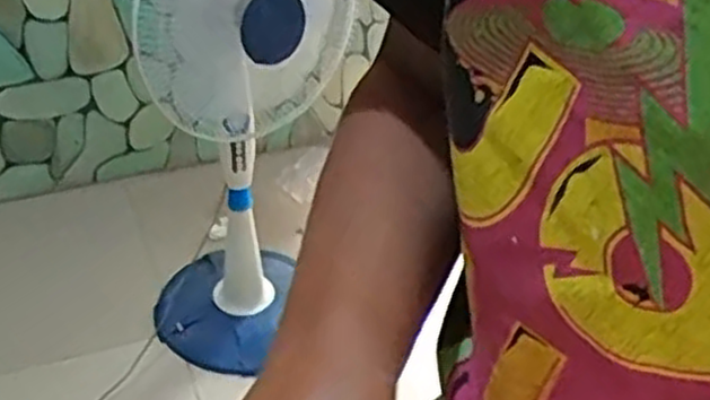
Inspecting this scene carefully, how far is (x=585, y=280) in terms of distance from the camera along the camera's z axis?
0.27 meters

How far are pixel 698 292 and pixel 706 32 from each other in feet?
0.23

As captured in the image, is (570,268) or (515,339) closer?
(570,268)

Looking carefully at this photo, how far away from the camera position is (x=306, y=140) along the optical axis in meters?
2.42

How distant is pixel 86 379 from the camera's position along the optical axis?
5.651 ft

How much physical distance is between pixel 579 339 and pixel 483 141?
7.0 cm

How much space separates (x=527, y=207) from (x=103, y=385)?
159.1 centimetres

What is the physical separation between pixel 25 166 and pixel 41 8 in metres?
0.43

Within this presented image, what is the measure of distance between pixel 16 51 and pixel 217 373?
873 mm

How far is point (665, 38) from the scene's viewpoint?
227 mm

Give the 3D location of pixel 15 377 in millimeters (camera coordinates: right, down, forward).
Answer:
(-688, 359, 1708)

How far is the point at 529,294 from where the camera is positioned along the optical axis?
11.26 inches

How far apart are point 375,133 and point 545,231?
13.4 cm

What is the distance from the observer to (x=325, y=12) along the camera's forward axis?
1631 millimetres

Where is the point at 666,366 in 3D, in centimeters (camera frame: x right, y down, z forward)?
(9.1, 4.9, 26.3)

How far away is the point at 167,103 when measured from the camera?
6.694 ft

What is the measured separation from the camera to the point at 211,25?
143.9cm

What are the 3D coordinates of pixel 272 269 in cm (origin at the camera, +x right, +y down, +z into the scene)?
(-19.5, 16.2, 201.4)

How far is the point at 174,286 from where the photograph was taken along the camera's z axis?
1.91 metres

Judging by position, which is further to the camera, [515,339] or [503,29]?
[515,339]
